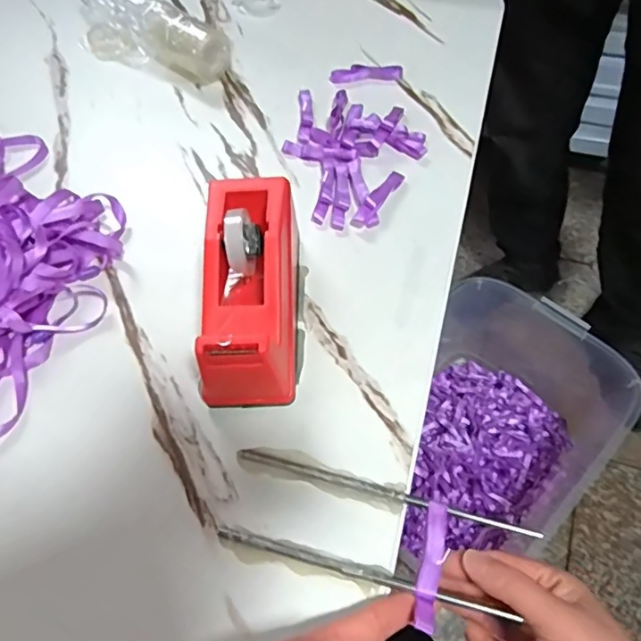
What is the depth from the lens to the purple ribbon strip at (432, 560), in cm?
29.1
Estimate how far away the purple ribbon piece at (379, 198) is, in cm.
43.9
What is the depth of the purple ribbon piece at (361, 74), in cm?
52.9
